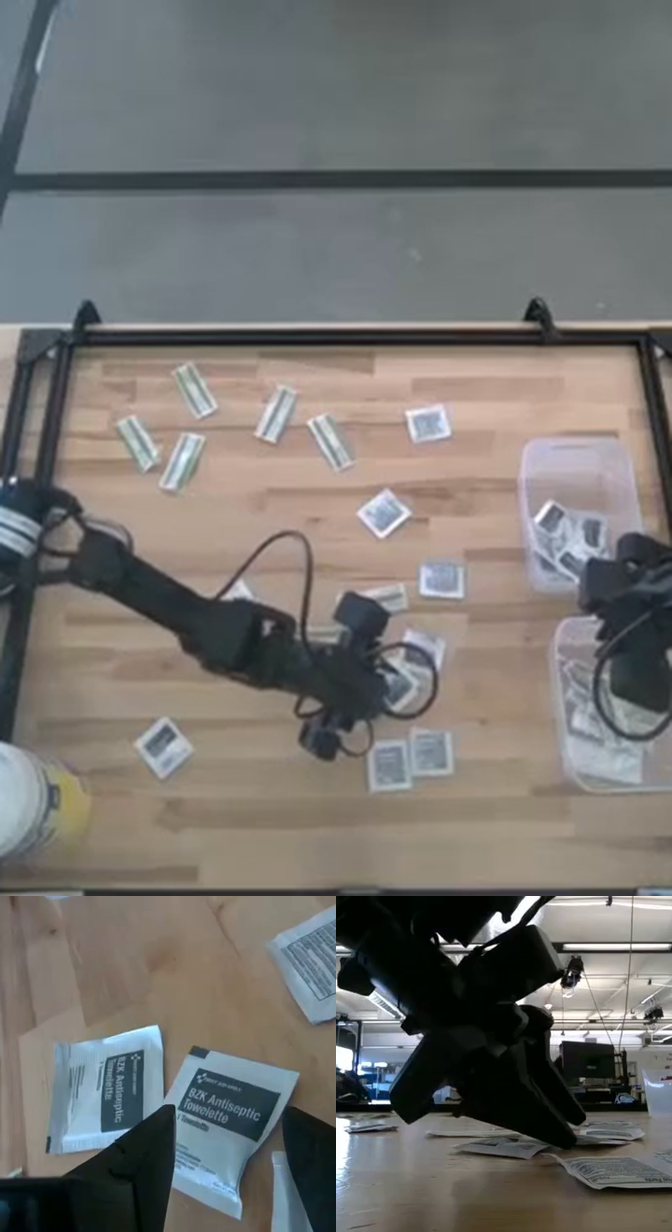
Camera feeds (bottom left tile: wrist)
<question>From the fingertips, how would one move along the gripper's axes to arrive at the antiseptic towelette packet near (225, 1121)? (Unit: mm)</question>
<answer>2 mm left, 4 mm down, 5 mm forward</answer>
